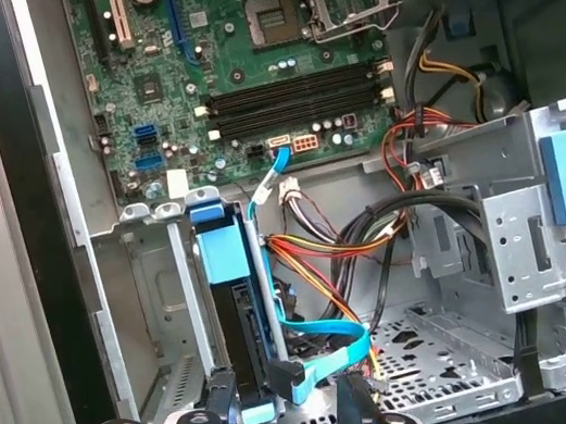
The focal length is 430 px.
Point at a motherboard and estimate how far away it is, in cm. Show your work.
Position in the image: (209, 74)
Endpoints: (86, 89), (373, 26)
Size in the image = √((373 - 86)² + (89 - 26)²) = 294 px
Actual size ≈ 23.1 cm
Distance = focal length × actual size / size in the image = 430 × 23.1 / 294 = 33.8 cm
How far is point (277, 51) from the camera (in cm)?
34.8
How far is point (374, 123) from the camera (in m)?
0.35
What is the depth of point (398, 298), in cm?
37.5
